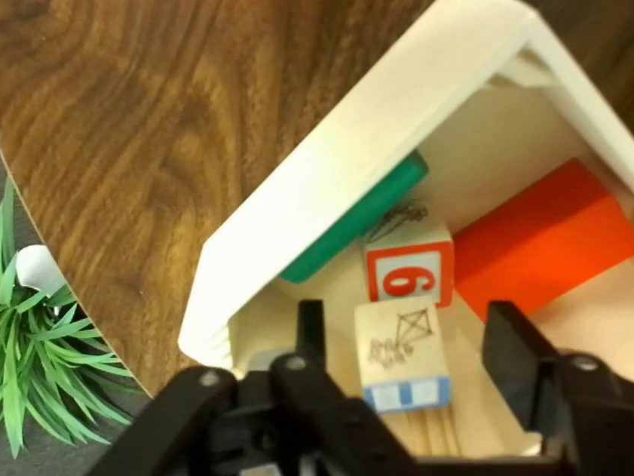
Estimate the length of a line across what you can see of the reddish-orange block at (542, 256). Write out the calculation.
Actual size ≈ 3.9 cm
Endpoints: (509, 199), (564, 293)
Size in the image = √((564 − 509)² + (293 − 199)²) = 109 px
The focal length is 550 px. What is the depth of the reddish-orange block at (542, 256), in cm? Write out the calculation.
Depth = focal length × actual size / size in the image = 550 × 3.9 / 109 = 19.7 cm
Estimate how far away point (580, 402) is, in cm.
10.2
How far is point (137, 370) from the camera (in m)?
0.264
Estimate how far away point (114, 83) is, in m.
0.187
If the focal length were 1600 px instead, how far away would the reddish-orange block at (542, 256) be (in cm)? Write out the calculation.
Depth = focal length × actual size / size in the image = 1600 × 3.9 / 109 = 57.2 cm
